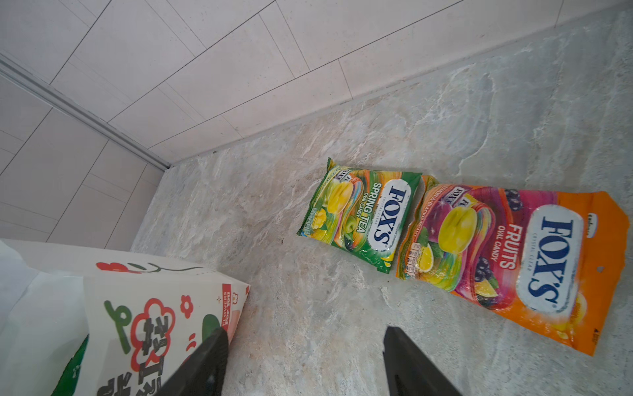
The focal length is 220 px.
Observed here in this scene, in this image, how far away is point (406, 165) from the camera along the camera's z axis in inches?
13.32

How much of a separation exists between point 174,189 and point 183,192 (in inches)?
2.44

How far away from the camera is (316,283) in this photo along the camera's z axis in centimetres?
33.3

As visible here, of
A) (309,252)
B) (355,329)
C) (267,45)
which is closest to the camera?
(355,329)

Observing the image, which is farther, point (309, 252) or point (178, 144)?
point (178, 144)

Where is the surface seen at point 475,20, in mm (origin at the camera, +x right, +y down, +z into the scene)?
(259, -275, 338)

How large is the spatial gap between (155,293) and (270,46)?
0.430 meters

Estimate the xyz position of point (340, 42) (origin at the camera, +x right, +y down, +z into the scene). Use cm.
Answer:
(6.3, -28.6, 39.6)

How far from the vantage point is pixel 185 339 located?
264 mm

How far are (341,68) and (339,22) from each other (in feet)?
0.240

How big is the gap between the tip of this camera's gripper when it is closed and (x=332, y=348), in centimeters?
22.3

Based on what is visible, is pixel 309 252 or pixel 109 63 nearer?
pixel 309 252

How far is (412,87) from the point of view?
1.284 ft

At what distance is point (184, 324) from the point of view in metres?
0.264

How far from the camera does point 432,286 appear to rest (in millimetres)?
260

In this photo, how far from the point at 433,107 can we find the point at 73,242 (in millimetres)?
944

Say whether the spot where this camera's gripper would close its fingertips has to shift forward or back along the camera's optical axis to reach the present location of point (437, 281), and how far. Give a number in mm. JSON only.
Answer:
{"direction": "forward", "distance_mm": 142}

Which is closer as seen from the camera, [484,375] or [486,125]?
[484,375]

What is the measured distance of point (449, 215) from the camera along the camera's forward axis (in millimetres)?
245

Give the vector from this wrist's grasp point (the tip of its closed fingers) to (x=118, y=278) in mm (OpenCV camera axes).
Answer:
(-176, 7, 117)

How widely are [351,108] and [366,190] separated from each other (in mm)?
213

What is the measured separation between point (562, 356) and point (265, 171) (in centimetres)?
49.0

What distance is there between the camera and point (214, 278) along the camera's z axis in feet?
1.059

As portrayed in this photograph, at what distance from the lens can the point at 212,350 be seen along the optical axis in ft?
0.260

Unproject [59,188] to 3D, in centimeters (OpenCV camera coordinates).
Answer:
(-68.7, -7.0, 62.2)

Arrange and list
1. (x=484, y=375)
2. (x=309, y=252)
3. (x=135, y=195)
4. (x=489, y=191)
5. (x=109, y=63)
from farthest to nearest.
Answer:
(x=135, y=195) > (x=109, y=63) > (x=309, y=252) > (x=489, y=191) > (x=484, y=375)

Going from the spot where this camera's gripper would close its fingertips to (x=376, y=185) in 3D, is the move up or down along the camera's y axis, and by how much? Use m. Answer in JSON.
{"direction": "up", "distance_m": 0.087}
